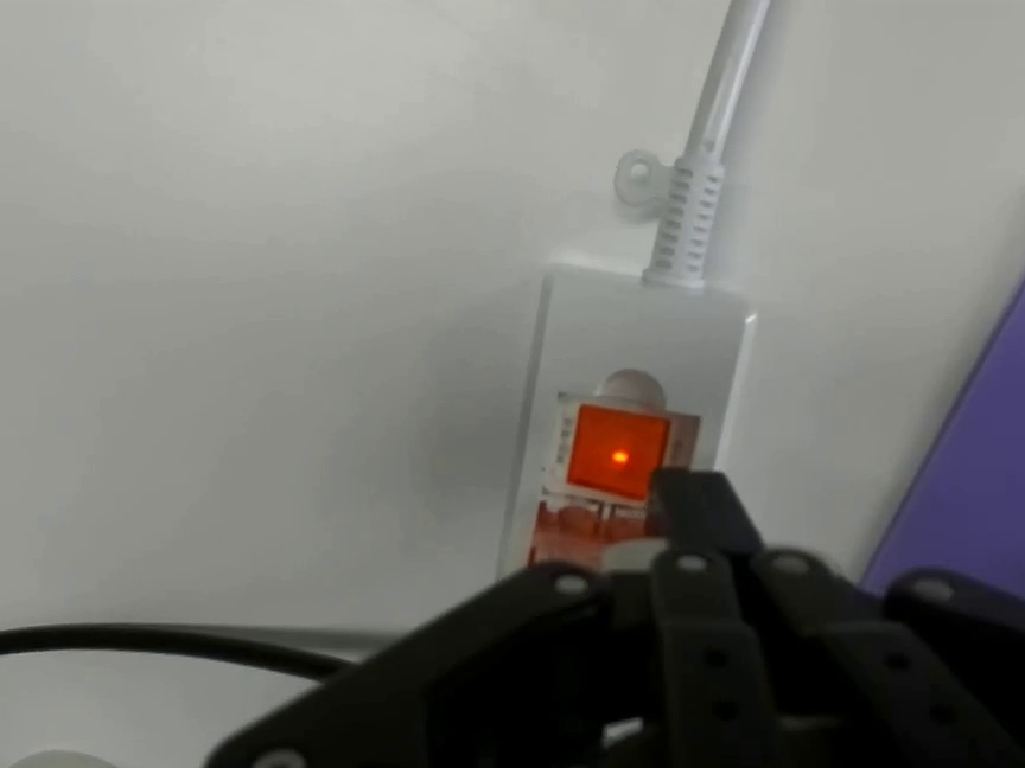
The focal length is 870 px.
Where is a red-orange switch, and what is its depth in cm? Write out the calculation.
Location: (618, 436)
Endpoints: (572, 444), (662, 460)
Size in the image = sqrt((662 - 572)**2 + (460 - 444)**2) = 91 px
Physical size ~ 2.1 cm
Depth = focal length * physical size / size in the image = 870 * 2.1 / 91 = 20.1 cm
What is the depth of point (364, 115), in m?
0.226
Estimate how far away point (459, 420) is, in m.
0.243
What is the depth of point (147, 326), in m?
0.244
